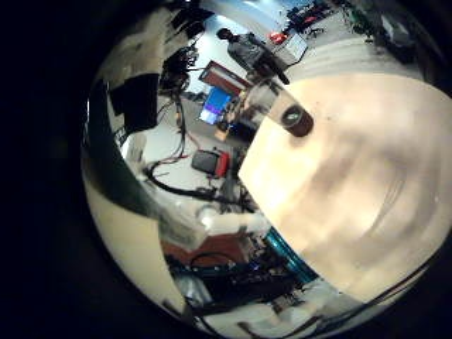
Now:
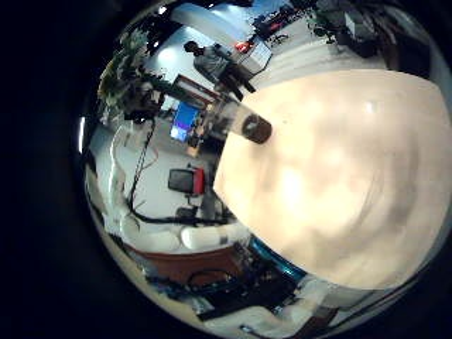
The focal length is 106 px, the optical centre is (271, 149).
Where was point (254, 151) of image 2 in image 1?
[289, 144]
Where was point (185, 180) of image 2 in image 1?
[209, 161]
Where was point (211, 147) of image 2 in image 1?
[239, 134]
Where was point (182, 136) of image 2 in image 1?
[212, 119]
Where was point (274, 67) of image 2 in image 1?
[309, 60]
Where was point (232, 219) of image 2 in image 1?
[251, 207]
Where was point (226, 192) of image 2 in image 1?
[251, 180]
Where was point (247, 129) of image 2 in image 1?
[288, 119]
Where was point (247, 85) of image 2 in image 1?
[282, 76]
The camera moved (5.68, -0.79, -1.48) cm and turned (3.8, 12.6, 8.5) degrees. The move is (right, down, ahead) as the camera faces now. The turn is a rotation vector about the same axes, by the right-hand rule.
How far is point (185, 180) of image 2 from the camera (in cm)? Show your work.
Match in image 1: (209, 161)
Lens distortion: too large to triangulate
Depth by eye: about 167.7 cm
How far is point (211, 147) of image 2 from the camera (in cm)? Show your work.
Match in image 1: (239, 134)
Lens distortion: too large to triangulate
Depth by eye: about 211.3 cm
